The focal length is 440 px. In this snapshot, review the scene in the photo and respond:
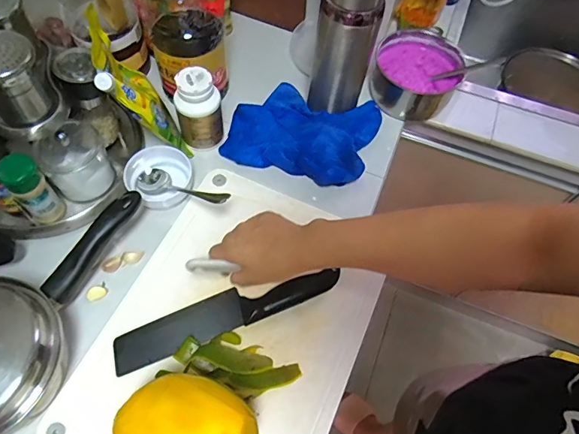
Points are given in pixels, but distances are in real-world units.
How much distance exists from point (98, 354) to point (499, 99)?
0.719m

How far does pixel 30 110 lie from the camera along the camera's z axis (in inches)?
18.95

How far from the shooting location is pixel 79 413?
1.542 feet

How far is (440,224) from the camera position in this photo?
0.367 metres

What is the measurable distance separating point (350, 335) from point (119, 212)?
0.315 metres

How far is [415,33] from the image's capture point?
703mm

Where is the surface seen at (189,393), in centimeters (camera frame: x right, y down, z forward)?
(-8.6, 15.2, 37.8)

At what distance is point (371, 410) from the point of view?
122.3cm

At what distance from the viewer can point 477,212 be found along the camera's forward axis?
13.83 inches

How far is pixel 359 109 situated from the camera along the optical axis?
2.175 ft

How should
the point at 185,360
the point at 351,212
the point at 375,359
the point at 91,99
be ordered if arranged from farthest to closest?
the point at 375,359, the point at 351,212, the point at 91,99, the point at 185,360

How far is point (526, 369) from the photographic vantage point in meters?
0.452

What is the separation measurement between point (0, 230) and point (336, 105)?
1.632 feet

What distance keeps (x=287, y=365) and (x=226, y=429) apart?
0.156 meters

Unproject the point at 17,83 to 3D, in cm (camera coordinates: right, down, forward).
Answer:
(-28.6, -14.0, 45.3)

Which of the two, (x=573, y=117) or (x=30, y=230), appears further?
(x=573, y=117)

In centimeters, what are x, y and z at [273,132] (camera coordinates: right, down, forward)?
(-2.4, -12.7, 65.8)

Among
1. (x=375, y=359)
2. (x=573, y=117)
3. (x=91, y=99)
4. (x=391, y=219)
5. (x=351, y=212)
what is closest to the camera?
(x=391, y=219)

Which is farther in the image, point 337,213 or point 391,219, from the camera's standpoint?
point 337,213

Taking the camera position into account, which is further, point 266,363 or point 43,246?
point 43,246

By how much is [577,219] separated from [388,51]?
497 mm

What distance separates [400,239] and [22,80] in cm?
41.8

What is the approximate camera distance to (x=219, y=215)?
0.596 metres
